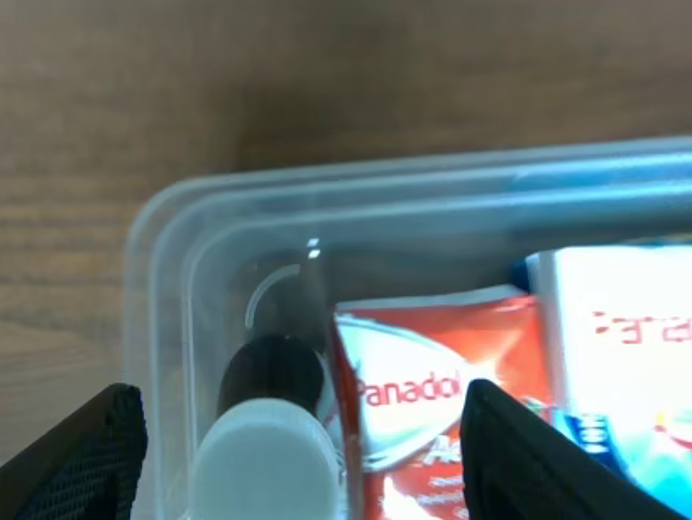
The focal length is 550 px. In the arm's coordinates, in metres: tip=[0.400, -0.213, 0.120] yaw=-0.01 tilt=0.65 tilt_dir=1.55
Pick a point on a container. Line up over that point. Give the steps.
Container: at (422, 226)
Going straight down, the gripper lands at: (282, 361)
Gap right in the picture ≈ 0.057 m
Gap up in the picture ≈ 0.056 m
Picture right, in the arm's axes = (cos(yaw), sin(yaw)) = (cos(-0.01), sin(-0.01)) = (1.000, -0.010)
Picture up, in the arm's axes = (-sin(yaw), cos(yaw)) = (0.010, 1.000)
Move = gap right × picture right + gap up × picture up = 0.057 × (1.000, -0.010) + 0.056 × (0.010, 1.000) = (0.058, 0.055) m
Goal = tip + move = (0.400, -0.213) + (0.058, 0.055) = (0.458, -0.158) m
Length of the move = √(0.058² + 0.055²) = 0.080 m
Lined up before moving (within 0.02 m)? 0.080 ≥ 0.02, so no
